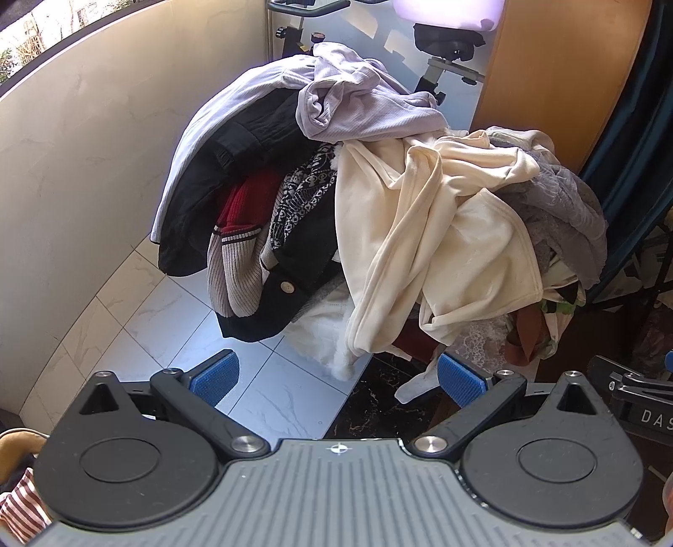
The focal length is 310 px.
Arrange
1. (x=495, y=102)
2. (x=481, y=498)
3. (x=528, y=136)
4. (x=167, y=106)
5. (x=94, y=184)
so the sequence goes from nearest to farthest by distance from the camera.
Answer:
(x=481, y=498)
(x=528, y=136)
(x=495, y=102)
(x=94, y=184)
(x=167, y=106)

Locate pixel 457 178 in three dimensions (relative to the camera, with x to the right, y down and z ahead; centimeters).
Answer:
(15.7, -12.9, 38.0)

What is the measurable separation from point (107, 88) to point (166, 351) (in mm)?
1021

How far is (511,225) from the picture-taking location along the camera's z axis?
365 millimetres

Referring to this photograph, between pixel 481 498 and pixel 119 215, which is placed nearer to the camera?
pixel 481 498

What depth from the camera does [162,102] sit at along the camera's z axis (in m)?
1.01

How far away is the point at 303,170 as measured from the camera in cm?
52.1

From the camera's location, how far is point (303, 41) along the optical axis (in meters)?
1.01

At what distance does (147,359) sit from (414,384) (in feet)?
3.13

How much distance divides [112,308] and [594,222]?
155.6 centimetres

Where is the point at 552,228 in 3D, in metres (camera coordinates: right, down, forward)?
(0.328, -0.073, 0.396)

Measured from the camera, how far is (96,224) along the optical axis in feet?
3.27

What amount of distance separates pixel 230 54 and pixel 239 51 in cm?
5.5

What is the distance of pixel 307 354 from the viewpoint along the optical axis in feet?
2.28

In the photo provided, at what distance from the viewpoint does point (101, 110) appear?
30.81 inches

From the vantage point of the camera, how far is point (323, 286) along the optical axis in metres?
0.54

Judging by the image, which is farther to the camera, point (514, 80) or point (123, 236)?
point (123, 236)

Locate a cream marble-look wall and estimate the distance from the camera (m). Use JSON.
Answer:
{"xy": [84, 177], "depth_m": 0.855}
